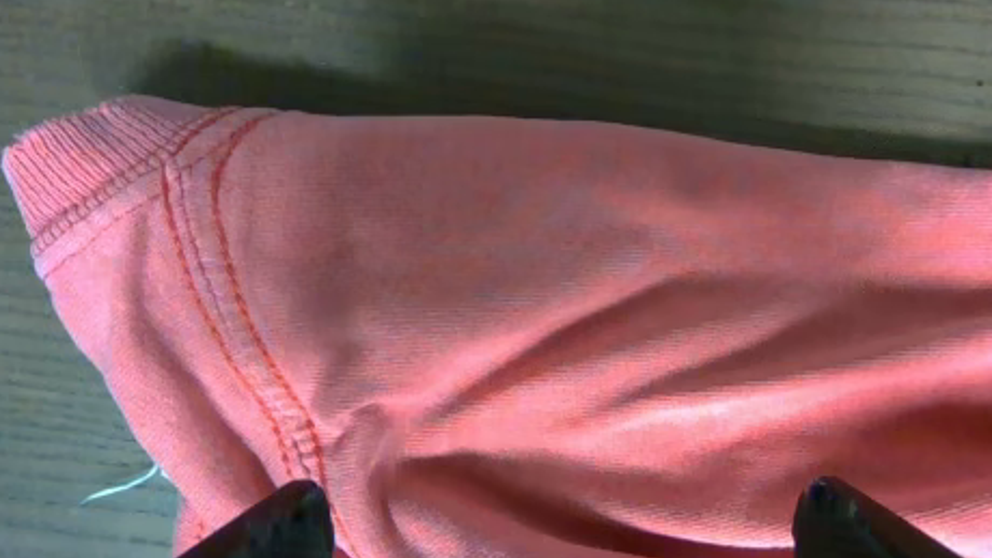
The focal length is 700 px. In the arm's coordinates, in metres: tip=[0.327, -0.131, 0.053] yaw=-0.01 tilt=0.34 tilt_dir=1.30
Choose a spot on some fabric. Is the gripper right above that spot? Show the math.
Fabric: at (557, 330)
Spot straight below the gripper: (539, 405)
Error right in the picture: about 0.003 m
Error up in the picture: about 0.015 m
Picture right, in the arm's axes = (cos(yaw), sin(yaw)) = (cos(-0.01), sin(-0.01)) = (1.000, -0.010)
Picture up, in the arm's axes = (-sin(yaw), cos(yaw)) = (0.010, 1.000)
Move = error right * picture right + error up * picture up = 0.003 * (1.000, -0.010) + 0.015 * (0.010, 1.000) = (0.003, 0.015) m
Target = tip + move = (0.327, -0.131) + (0.003, 0.015) = (0.330, -0.116) m
Distance to move = sqrt(0.003^2 + 0.015^2) = 0.015 m
Lined up (within 0.02 m)? 0.015 < 0.02, so yes
